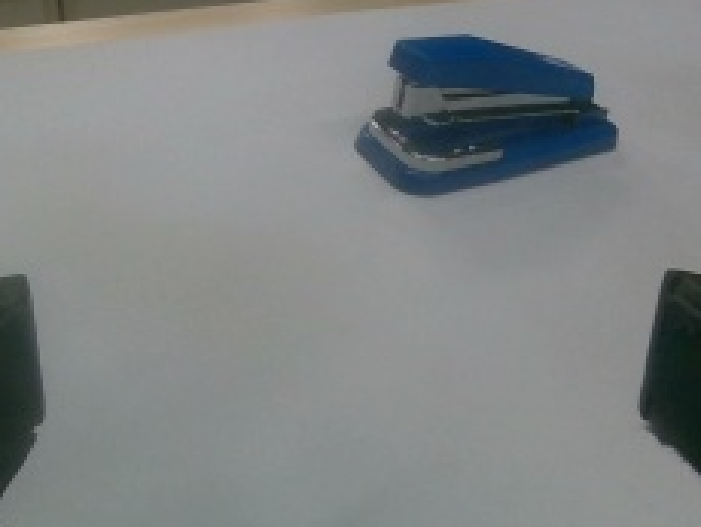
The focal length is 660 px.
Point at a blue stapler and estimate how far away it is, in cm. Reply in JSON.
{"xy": [492, 114], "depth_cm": 30.6}
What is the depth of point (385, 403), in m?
0.202
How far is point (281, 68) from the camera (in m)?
0.392
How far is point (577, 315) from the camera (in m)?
0.239
